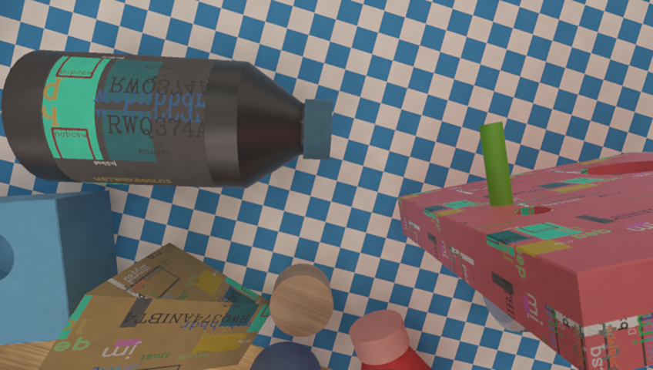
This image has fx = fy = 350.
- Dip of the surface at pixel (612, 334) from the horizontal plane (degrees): 0 degrees
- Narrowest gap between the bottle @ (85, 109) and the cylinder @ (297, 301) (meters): 0.054 m
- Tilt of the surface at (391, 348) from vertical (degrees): 77 degrees
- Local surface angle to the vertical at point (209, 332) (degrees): 42 degrees
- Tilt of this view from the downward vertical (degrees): 5 degrees
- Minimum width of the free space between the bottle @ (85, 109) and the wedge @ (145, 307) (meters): 0.036 m
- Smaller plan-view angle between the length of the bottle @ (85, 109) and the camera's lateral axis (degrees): 2 degrees
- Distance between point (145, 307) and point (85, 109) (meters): 0.085 m
